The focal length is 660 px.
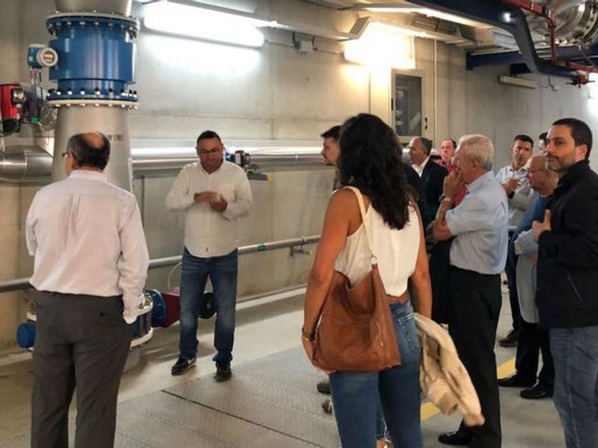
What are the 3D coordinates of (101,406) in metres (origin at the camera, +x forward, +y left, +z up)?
(2.61, 0.77, -0.71)

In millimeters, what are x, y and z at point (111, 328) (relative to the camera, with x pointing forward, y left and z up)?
(2591, 721, -403)

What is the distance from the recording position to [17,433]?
338cm

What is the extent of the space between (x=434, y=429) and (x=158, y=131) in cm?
350

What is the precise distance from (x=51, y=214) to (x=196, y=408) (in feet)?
5.23

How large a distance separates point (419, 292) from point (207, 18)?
4.18 m

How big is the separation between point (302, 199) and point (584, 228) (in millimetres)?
4799

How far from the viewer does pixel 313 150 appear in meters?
6.30

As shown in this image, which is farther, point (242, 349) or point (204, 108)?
point (204, 108)

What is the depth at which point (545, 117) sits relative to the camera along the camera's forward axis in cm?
1061

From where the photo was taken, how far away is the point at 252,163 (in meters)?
5.68

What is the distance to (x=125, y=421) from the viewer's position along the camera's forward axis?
3.50 m

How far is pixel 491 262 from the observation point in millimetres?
2820

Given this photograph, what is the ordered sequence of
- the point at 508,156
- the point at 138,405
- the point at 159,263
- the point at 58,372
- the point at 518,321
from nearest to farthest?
the point at 58,372 < the point at 138,405 < the point at 518,321 < the point at 159,263 < the point at 508,156

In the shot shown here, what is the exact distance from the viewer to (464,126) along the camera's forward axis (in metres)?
8.97

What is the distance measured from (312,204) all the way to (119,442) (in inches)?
165

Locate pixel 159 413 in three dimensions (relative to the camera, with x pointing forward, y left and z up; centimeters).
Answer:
(361, 75, -102)

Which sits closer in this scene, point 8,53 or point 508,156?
point 8,53

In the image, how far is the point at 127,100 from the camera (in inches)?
153

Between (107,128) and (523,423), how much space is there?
9.15 feet

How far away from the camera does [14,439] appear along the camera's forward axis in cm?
331

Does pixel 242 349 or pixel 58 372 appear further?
pixel 242 349

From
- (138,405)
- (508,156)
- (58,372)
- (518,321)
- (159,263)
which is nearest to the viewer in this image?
(58,372)
